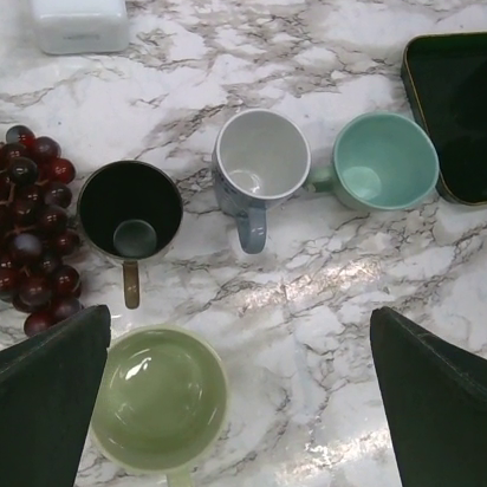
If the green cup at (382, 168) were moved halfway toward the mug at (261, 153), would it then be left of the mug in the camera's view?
no

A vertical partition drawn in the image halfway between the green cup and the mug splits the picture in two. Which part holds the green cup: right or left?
right

